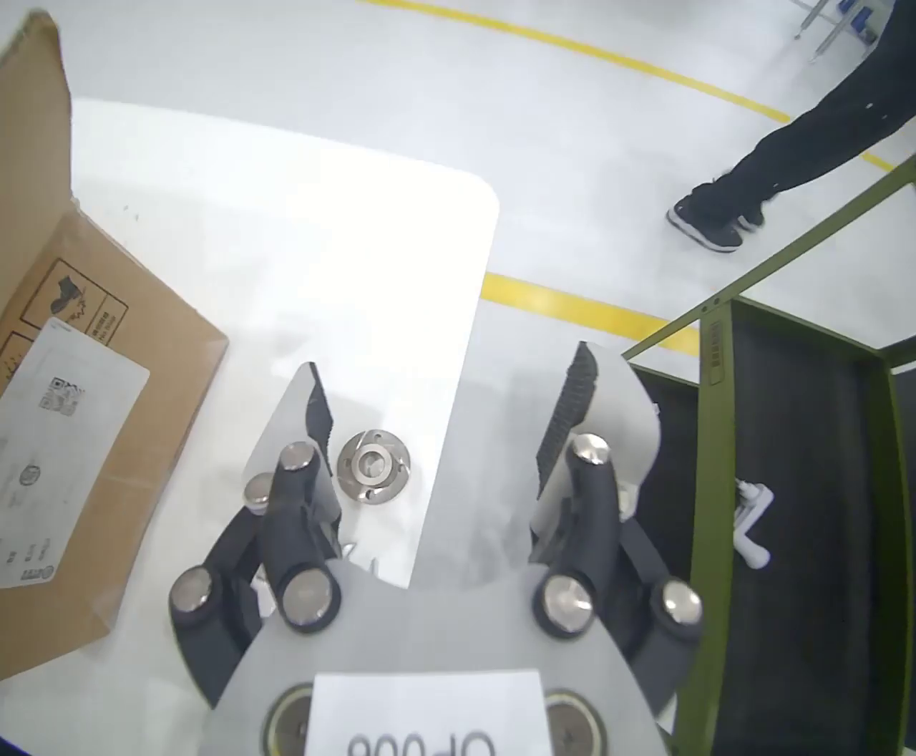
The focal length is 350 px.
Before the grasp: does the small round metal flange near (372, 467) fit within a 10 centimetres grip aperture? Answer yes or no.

yes

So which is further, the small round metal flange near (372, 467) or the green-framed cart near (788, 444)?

the green-framed cart

